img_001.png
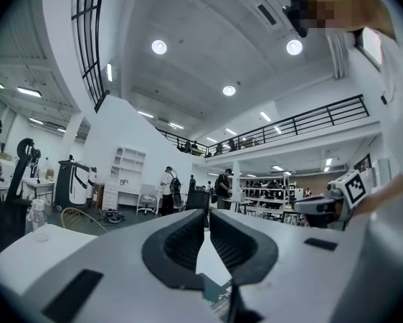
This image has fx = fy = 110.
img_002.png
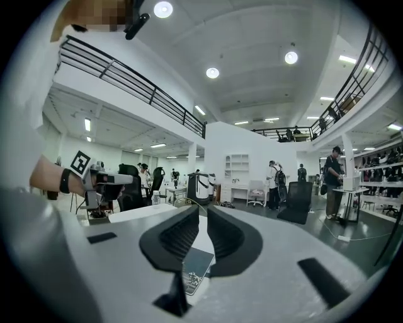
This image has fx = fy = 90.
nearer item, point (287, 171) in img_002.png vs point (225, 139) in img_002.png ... point (287, 171) in img_002.png
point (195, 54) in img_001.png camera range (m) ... 3.31
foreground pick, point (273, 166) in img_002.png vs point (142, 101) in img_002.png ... point (142, 101) in img_002.png
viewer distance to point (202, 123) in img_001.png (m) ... 8.26
